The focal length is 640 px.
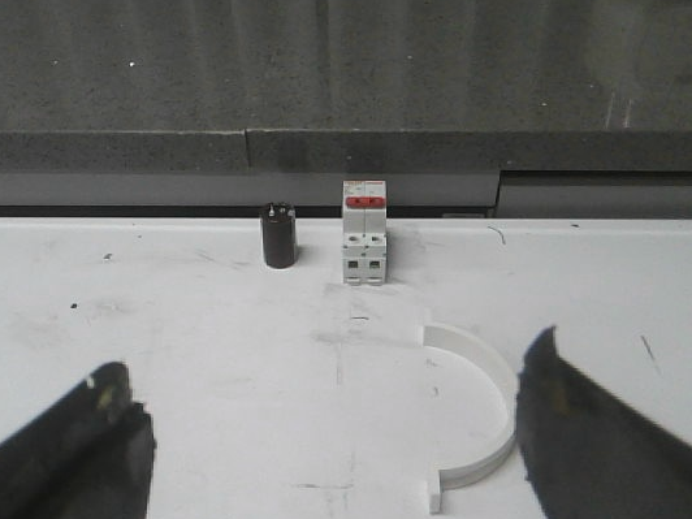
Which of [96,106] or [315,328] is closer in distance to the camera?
[315,328]

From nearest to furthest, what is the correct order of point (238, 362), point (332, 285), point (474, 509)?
point (474, 509) < point (238, 362) < point (332, 285)

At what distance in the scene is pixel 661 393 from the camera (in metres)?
0.450

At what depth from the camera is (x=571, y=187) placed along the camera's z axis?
592mm

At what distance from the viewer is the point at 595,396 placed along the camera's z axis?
3.79 inches

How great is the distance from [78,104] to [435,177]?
0.343 meters

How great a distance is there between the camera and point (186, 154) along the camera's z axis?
0.562 metres

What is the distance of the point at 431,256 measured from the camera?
0.564 meters

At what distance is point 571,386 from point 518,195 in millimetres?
522

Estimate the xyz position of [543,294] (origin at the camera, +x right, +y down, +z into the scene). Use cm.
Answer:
(15.8, 2.8, 52.7)

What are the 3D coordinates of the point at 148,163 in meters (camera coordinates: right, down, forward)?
(-0.178, -0.087, 0.569)

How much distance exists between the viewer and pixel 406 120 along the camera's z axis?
1.835 feet

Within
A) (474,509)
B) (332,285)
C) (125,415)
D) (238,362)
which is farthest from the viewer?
(332,285)

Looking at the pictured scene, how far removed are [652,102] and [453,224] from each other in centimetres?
20.2

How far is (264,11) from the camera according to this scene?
2.633 feet

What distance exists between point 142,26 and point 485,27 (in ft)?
1.346

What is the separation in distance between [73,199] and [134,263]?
0.358ft

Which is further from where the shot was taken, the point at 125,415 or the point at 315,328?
the point at 315,328

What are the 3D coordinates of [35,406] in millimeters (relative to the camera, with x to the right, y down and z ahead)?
(-214, 101, 440)

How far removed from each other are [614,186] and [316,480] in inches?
14.95

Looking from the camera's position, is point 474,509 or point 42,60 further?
point 42,60

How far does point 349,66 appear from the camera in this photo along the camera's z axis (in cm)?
65.5

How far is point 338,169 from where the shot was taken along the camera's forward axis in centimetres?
57.1
